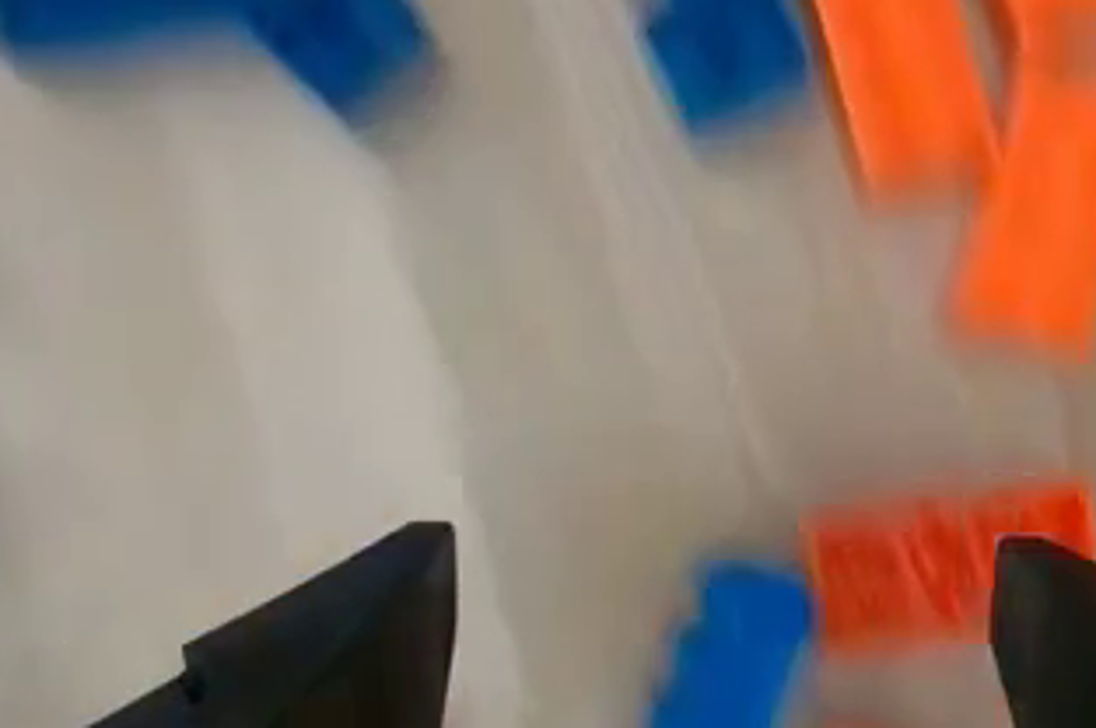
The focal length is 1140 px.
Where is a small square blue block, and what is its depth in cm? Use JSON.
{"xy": [726, 47], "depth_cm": 26.0}
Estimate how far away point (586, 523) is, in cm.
27.3
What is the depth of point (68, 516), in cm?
27.4
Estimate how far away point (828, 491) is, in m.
0.274
